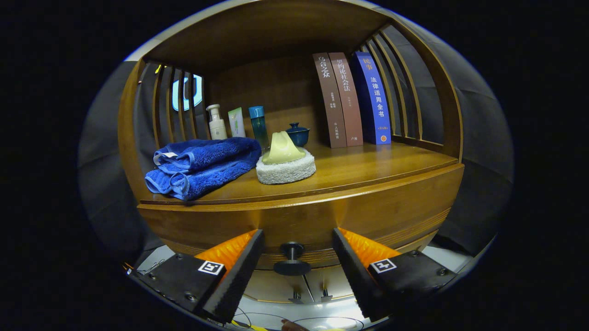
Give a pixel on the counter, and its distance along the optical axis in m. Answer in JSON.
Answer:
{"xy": [368, 168], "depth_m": 0.170}

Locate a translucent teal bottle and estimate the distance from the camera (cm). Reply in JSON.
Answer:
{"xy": [258, 124], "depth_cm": 35.6}

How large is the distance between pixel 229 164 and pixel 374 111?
29.9cm

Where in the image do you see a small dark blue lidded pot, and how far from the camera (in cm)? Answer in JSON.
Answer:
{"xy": [297, 134], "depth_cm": 33.8}

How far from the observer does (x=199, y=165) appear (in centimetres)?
16.2

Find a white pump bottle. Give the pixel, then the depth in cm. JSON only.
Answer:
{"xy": [216, 123], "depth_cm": 34.2}

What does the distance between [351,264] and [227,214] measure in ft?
0.38

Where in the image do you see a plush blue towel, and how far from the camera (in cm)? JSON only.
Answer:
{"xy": [202, 165], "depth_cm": 16.7}

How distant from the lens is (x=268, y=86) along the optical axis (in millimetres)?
401

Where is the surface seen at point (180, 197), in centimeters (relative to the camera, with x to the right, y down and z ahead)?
(-14.2, 3.7, 13.9)

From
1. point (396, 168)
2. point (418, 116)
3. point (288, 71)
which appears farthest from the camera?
point (288, 71)

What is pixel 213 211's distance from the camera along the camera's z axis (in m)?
0.12

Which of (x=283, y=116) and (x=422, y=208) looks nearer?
(x=422, y=208)

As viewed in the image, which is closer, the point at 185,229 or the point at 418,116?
the point at 185,229

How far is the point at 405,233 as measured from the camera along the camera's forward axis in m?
0.13

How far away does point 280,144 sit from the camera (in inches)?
6.79

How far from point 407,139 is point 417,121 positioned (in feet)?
0.19

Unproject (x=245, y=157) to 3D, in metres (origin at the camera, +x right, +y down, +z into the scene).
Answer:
(-0.089, -0.027, 0.244)

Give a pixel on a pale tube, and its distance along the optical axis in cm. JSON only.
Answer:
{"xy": [237, 122], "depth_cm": 35.4}

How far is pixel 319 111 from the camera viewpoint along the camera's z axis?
0.43 meters

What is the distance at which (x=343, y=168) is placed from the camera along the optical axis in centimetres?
18.3

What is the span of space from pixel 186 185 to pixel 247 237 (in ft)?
0.29

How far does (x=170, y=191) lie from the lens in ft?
0.47
